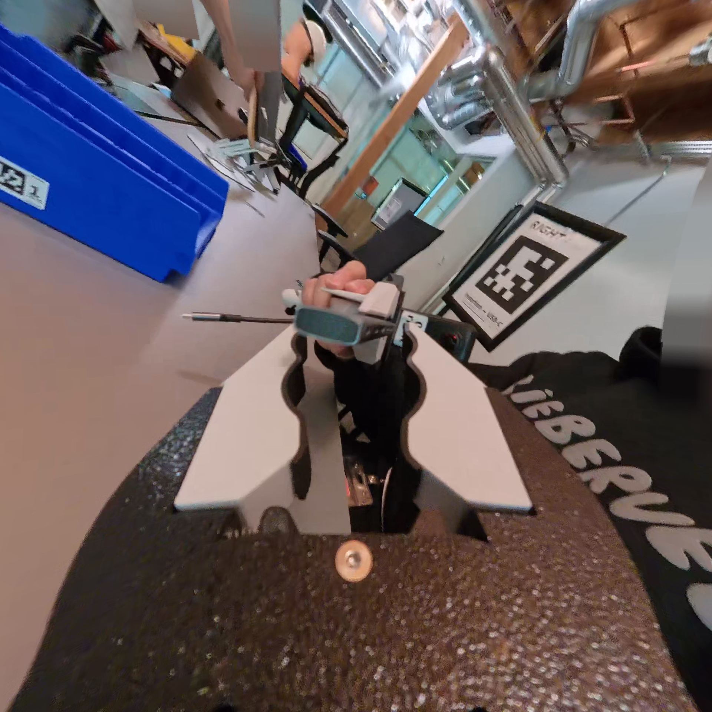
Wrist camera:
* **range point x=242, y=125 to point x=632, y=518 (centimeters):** 174.6
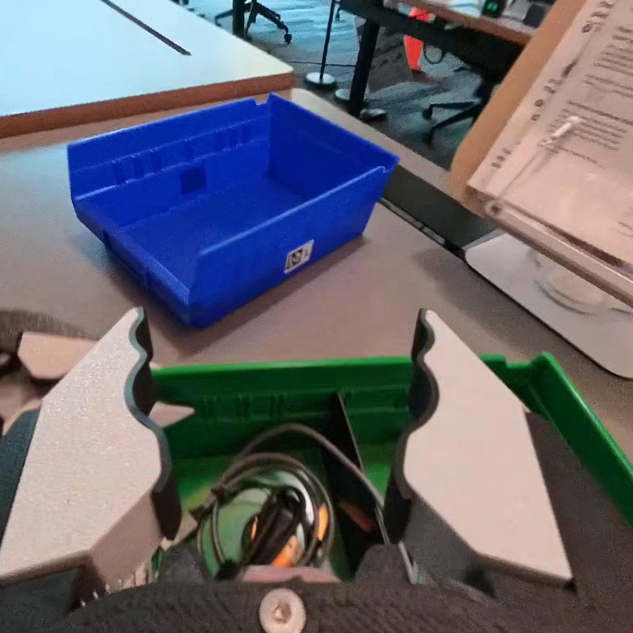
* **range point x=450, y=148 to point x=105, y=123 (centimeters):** 232.1
